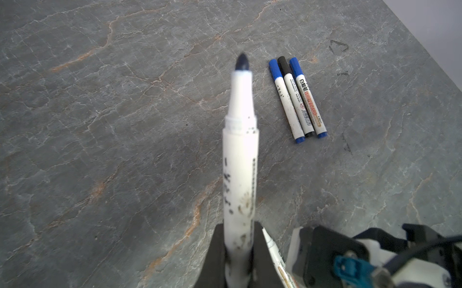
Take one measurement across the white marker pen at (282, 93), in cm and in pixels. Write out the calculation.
Real size: about 13.7 cm
Edge pixels: (270, 60), (301, 142)
Size in pixels = sqrt((301 - 270)^2 + (142 - 60)^2) = 88 px
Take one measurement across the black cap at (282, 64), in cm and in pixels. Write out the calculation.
Real size: about 3.2 cm
Edge pixels: (279, 57), (287, 74)
Size in pixels = sqrt((287 - 279)^2 + (74 - 57)^2) = 19 px
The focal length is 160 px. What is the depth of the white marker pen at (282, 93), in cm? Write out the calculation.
Depth = focal length * real size / size in pixels = 160 * 13.7 / 88 = 24.9 cm
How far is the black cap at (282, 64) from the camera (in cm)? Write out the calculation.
Depth = focal length * real size / size in pixels = 160 * 3.2 / 19 = 26.9 cm
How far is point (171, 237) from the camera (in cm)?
18.2
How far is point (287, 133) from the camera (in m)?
0.247
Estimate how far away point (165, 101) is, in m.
0.229
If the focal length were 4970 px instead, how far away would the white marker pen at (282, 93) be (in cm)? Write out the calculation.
Depth = focal length * real size / size in pixels = 4970 * 13.7 / 88 = 773.7 cm
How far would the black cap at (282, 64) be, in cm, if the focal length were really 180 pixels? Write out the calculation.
Depth = focal length * real size / size in pixels = 180 * 3.2 / 19 = 30.3 cm
